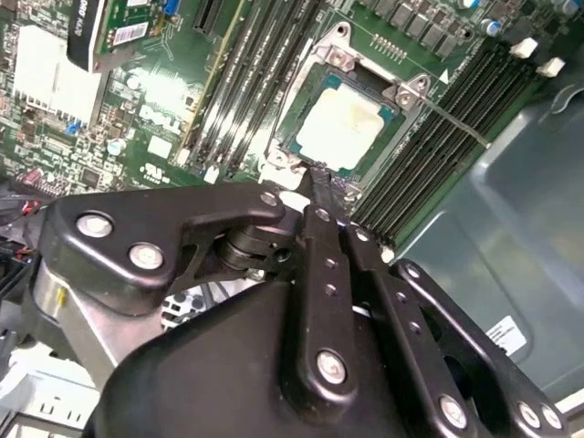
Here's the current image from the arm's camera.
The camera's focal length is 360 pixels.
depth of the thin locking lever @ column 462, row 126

8.7 inches

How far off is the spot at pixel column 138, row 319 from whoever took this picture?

2.8 inches

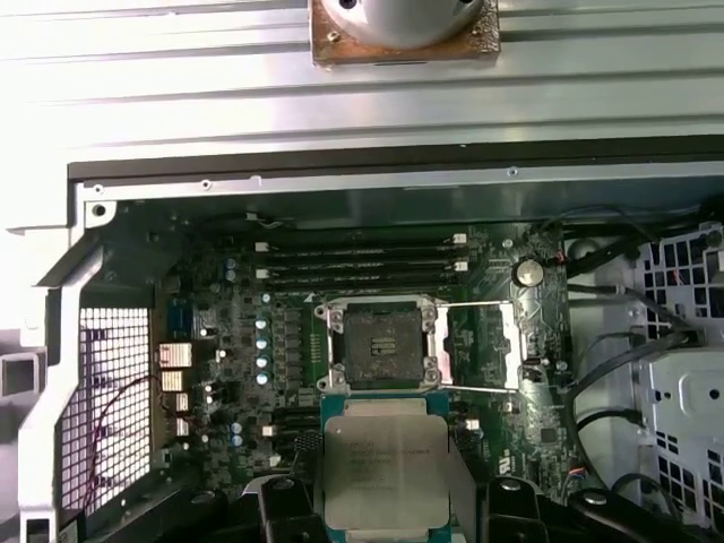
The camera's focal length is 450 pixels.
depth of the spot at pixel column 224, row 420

13.4 inches

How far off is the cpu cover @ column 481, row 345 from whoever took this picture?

13.4 inches

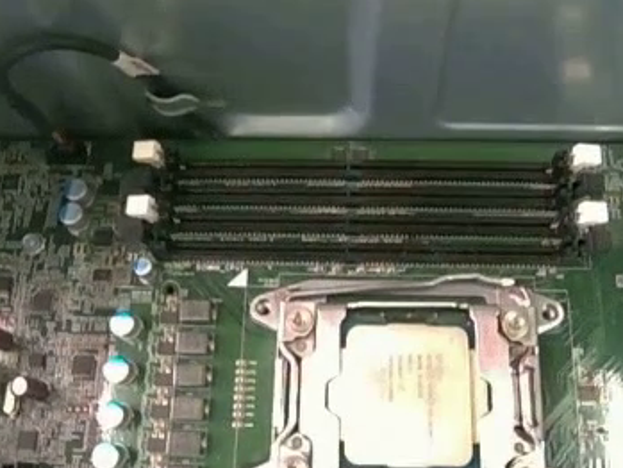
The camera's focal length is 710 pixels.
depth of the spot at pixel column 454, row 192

9.6 inches

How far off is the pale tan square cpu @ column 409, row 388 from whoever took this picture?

8.5 inches

